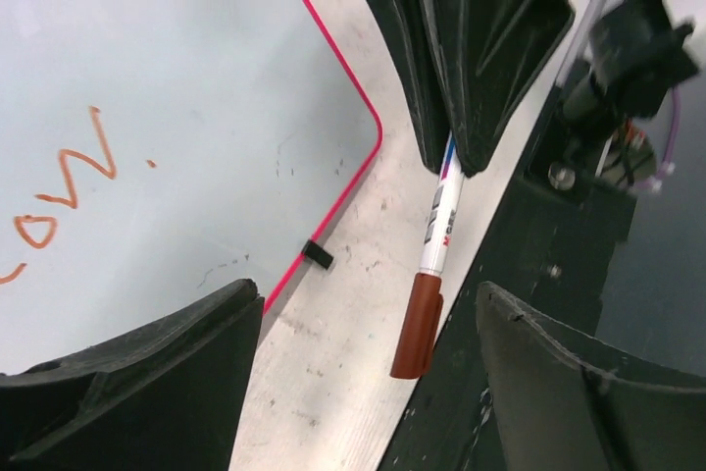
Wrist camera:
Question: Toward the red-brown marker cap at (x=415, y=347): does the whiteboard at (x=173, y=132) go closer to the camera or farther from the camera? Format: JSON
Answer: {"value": "closer"}

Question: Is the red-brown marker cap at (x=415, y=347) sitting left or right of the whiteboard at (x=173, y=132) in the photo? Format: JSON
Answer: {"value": "right"}

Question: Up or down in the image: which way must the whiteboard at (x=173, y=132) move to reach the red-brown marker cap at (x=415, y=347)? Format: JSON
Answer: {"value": "down"}

